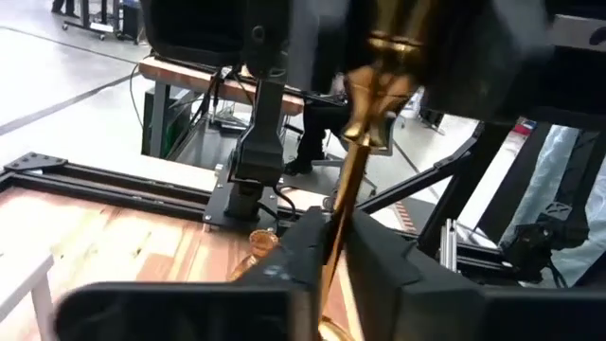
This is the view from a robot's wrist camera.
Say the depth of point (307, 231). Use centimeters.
8.4 centimeters

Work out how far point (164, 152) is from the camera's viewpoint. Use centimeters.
176.1 centimeters

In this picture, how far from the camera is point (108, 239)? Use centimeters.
46.0 centimeters

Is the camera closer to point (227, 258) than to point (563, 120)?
no

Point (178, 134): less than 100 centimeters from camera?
no

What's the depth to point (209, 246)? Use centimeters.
50.7 centimeters

